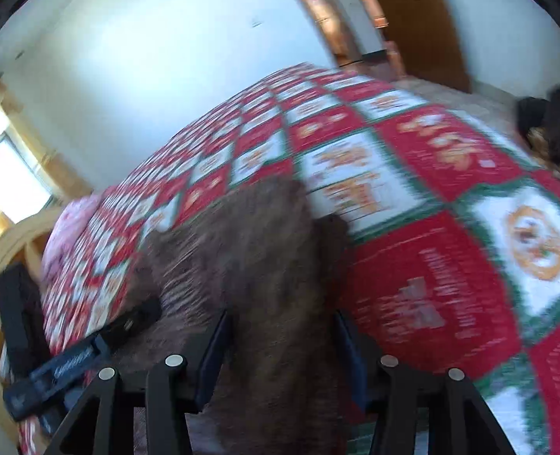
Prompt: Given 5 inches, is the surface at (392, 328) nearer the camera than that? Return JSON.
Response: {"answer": true}

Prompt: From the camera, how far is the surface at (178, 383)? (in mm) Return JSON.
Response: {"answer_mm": 59}

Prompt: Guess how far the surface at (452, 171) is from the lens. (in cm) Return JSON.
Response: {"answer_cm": 14}

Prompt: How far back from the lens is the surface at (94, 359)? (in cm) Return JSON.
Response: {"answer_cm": 13}

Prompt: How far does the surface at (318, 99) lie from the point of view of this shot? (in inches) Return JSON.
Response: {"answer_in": 15}

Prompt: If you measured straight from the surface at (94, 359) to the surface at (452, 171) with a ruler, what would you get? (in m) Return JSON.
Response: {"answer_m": 0.31}

